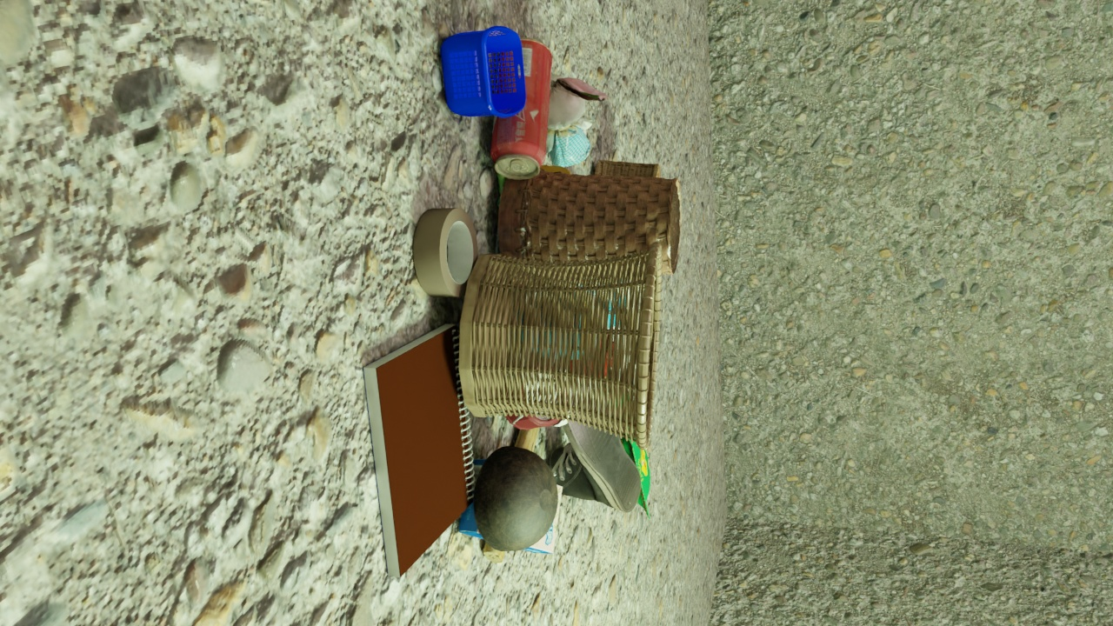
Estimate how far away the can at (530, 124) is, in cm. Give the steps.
Edge pixels: (529, 39), (515, 179)
True size ≈ 17.2 cm
Apparent size = √((529 − 515)² + (179 − 39)²) = 141 px
Focal length ≈ 800 px
Depth = focal length × true size / apparent size = 800 × 17.2 / 141 = 97.6 cm
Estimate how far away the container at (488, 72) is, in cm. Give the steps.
Edge pixels: (497, 26), (497, 117)
True size ≈ 10.1 cm
Apparent size = 117 − 26 = 91 px
Depth = focal length × true size / apparent size = 800 × 10.1 / 91 = 88.8 cm
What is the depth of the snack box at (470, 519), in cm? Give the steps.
Edge pixels: (458, 519), (555, 547)
True size ≈ 12.3 cm
Apparent size = √((555 − 458)² + (547 − 519)²) = 101 px
Depth = focal length × true size / apparent size = 800 × 12.3 / 101 = 97.4 cm
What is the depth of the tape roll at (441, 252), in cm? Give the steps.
Edge pixels: (444, 208), (444, 296)
True size ≈ 9.3 cm
Apparent size = 296 − 208 = 88 px
Depth = focal length × true size / apparent size = 800 × 9.3 / 88 = 84.5 cm
